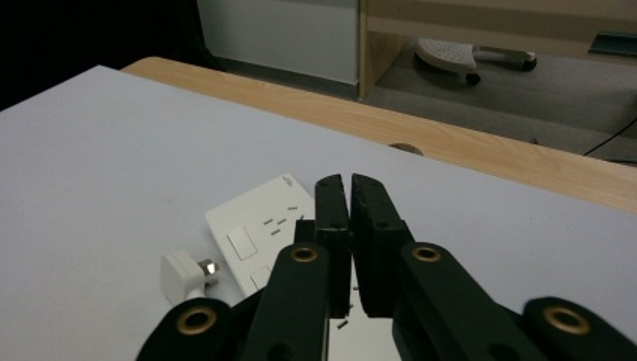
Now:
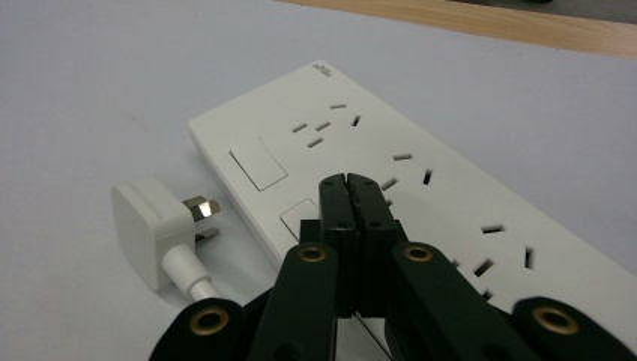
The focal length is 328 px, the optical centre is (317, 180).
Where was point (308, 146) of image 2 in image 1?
[271, 234]
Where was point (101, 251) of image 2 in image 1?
[149, 291]
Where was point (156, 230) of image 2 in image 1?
[185, 281]
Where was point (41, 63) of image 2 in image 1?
[107, 156]
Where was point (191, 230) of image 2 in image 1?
[203, 280]
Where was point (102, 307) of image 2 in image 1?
[150, 323]
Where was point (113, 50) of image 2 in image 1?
[156, 148]
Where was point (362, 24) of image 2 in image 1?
[326, 137]
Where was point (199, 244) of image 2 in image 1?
[206, 288]
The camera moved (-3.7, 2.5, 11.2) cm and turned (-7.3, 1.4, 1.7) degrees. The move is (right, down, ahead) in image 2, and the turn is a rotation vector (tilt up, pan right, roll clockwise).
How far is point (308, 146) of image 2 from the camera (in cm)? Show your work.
Match in image 1: (271, 234)
Lens distortion: small
Corrected for the turn = (271, 234) rotated by (7.3, -1.4, -1.7) degrees = (264, 193)
Parallax in y = 193 - 146 = 47 px
Pixels from centre = 193 - 180 = 13 px
Depth = (focal length * move down - pixels from centre * move ahead) / parallax = (328 * 2.5 - 13 * 11.2) / 47 = (820 - 145.6) / 47 = 674.4 / 47 = 14.3 cm
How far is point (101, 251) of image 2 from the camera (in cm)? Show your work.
Match in image 1: (149, 291)
Lens distortion: small
Corrected for the turn = (149, 291) rotated by (7.3, -1.4, -1.7) degrees = (148, 252)
Parallax in x = 148 - 101 = 47 px
Pixels from centre = 148 - 317 = -169 px
Depth = (focal length * move right - pixels from centre * move ahead) / parallax = (328 * (-3.7) - (-169) * 11.2) / 47 = (-1213.6 - (-1892.8)) / 47 = 679.2 / 47 = 14.5 cm
